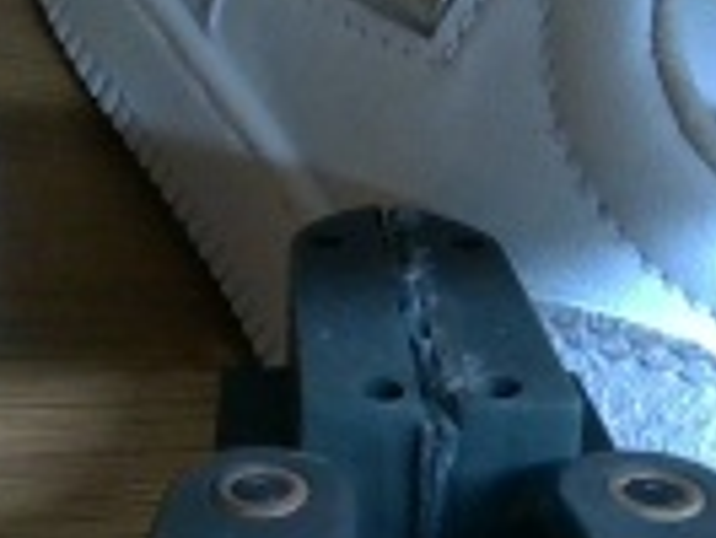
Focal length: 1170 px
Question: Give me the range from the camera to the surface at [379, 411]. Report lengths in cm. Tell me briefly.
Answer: The depth of the surface at [379, 411] is 8 centimeters.

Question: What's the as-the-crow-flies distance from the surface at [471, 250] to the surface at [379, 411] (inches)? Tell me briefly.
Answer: The distance from the surface at [471, 250] to the surface at [379, 411] is 1 inch.

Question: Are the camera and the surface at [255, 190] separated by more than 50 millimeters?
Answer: Yes

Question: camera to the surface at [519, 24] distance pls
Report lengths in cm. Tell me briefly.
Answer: The surface at [519, 24] is at a depth of 12 centimeters.

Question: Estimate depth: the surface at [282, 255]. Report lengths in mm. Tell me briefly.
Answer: The camera is separated from the surface at [282, 255] by 116 millimeters.

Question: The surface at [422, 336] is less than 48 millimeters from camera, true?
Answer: No

